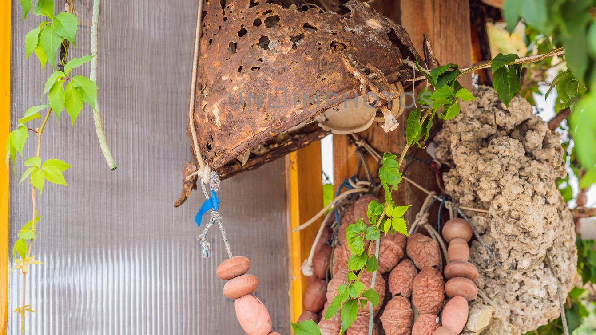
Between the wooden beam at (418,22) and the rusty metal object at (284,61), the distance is 37 cm.
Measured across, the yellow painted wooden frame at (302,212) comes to 5 cm.
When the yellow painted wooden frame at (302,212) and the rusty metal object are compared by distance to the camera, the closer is the rusty metal object.
